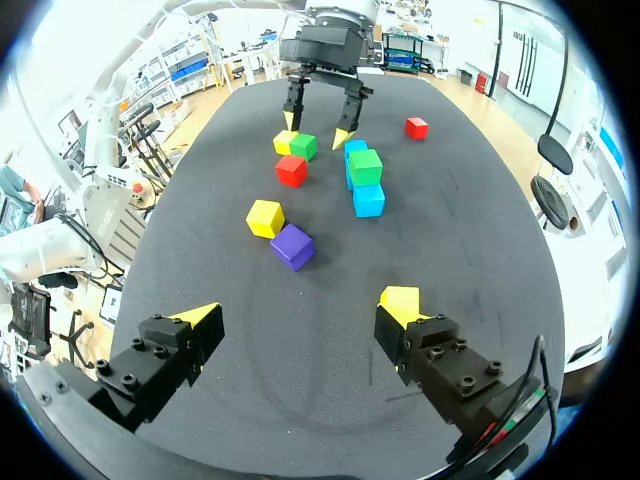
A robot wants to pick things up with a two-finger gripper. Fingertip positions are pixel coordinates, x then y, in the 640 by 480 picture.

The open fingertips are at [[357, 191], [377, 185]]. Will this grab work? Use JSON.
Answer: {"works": false, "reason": "too_narrow"}

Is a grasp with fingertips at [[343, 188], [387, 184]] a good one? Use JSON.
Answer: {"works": true}

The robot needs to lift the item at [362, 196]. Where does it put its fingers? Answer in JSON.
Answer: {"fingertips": [[343, 187], [387, 183]]}

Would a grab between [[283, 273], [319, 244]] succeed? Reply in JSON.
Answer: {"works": true}

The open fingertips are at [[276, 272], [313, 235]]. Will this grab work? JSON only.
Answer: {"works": true}

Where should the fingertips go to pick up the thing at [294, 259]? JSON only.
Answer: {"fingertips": [[274, 270], [312, 235]]}

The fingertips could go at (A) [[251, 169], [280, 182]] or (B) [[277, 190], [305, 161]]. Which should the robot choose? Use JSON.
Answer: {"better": "B", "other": "finger_hits_object"}

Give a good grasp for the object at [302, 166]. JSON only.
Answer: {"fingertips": [[267, 180], [319, 170]]}

